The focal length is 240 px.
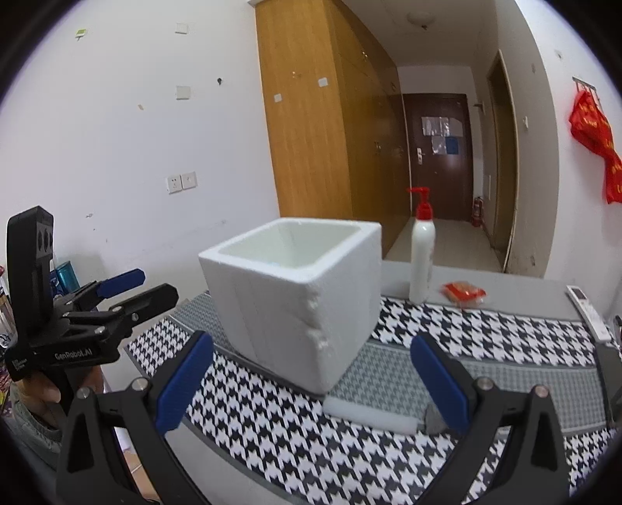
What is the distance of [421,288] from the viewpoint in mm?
377

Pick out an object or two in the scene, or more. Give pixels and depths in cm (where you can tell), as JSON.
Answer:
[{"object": "crumpled grey cloth", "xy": [434, 418], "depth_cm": 19.2}, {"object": "foam box", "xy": [296, 307], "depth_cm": 20.6}, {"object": "remote", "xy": [587, 311]}, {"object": "white foam roll", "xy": [369, 414], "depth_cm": 21.5}, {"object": "red packet", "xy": [465, 291], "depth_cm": 36.0}]

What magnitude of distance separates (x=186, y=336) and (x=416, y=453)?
40.7cm

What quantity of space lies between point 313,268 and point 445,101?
3944mm

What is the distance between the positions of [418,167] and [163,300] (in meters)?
3.898

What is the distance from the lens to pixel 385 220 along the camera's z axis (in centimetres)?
223.3

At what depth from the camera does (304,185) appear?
1587 millimetres

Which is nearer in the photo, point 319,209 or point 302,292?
point 302,292

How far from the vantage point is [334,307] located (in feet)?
0.733

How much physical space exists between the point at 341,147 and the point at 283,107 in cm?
52.8

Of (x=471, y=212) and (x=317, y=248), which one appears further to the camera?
(x=471, y=212)

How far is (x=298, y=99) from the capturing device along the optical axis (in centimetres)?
131.0

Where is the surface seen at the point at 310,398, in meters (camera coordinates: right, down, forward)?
(0.000, 0.161, 0.255)

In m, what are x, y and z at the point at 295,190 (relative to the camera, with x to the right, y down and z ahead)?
(-0.110, -0.529, 1.638)

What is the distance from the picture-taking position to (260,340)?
0.886 feet

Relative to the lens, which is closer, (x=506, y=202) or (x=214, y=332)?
(x=214, y=332)

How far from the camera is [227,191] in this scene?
52.87 inches

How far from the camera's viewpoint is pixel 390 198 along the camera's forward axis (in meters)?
2.351
